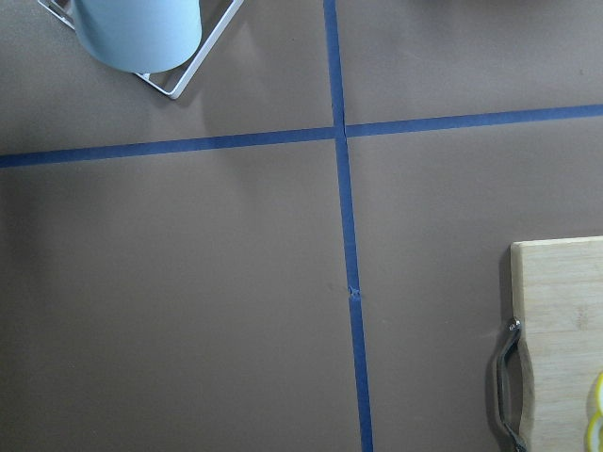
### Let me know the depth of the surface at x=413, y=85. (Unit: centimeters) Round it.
Looks like 36cm.

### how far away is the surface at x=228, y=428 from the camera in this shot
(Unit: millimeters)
That's 366mm.

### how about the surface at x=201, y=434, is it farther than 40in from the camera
no

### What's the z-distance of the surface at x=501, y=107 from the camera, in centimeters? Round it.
Estimated at 36cm.

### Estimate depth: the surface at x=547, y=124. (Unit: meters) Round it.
Roughly 0.36m from the viewpoint.

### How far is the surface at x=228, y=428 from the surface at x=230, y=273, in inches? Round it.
5in

